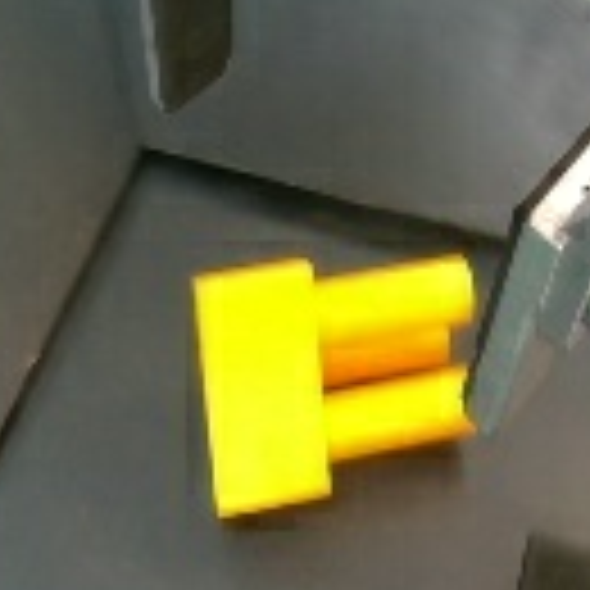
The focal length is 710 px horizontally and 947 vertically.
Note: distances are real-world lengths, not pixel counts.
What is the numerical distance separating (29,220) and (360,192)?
15.0 centimetres

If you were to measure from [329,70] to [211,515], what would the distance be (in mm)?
164

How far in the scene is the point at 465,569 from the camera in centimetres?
25.6

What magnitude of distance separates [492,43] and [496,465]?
0.139m

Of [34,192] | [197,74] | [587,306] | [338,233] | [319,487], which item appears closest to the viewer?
[587,306]

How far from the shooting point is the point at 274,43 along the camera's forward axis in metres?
0.342

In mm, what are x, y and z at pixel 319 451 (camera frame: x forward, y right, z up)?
(246, 9, -41)

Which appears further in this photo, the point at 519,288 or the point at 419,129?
the point at 419,129

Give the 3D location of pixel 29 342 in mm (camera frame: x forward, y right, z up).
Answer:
(302, -114, -15)

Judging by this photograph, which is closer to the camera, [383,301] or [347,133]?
[383,301]

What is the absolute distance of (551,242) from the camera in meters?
0.113

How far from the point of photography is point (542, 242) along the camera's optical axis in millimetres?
114

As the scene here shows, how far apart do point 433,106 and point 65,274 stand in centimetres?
17.5

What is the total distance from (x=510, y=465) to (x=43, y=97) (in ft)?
0.782

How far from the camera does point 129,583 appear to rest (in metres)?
0.258

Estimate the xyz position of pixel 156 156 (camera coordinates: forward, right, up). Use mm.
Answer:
(371, -72, 54)

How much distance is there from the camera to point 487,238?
32.6cm

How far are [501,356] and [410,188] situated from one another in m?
0.205

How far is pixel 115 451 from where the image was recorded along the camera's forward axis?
28.6cm

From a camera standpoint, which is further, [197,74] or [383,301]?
[383,301]

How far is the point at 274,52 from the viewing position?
13.49 inches

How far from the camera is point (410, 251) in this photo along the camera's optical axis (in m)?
0.332

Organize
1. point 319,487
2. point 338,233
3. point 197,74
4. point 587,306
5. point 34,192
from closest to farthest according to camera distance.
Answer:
point 587,306 → point 197,74 → point 319,487 → point 34,192 → point 338,233
